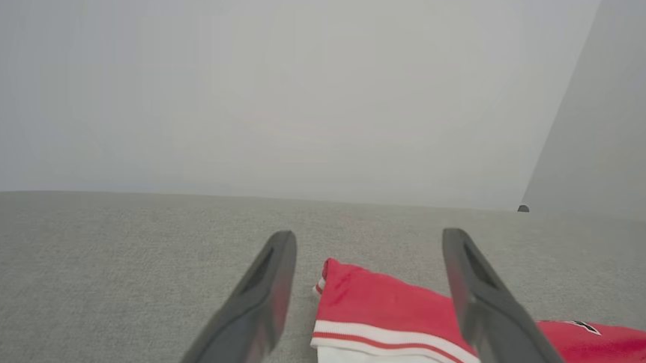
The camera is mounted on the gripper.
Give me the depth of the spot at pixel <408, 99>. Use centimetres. Its depth is about 62.1 centimetres.
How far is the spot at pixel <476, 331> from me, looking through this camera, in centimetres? About 7.4 centimetres from the camera.
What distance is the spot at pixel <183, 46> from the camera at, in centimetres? About 56.1 centimetres from the camera.
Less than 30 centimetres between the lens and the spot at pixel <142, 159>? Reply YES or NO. NO
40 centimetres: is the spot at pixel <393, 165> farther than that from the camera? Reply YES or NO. YES
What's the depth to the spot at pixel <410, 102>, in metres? Its depth is about 0.624 metres.
